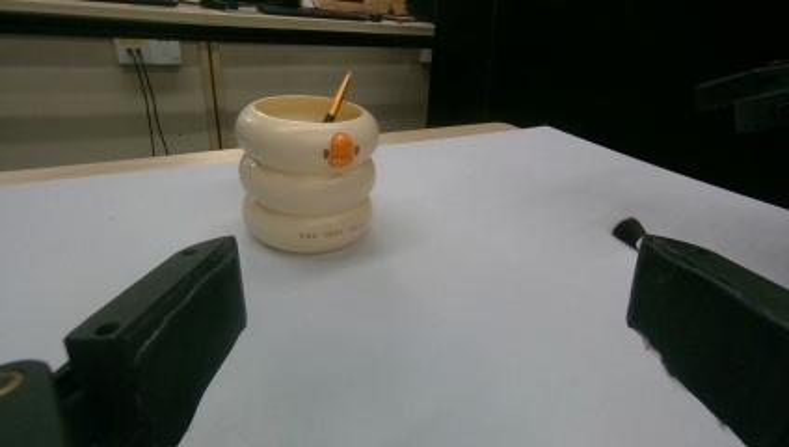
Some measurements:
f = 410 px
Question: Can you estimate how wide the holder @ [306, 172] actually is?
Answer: 9.4 centimeters

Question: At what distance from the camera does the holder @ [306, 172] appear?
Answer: 26.9 centimeters

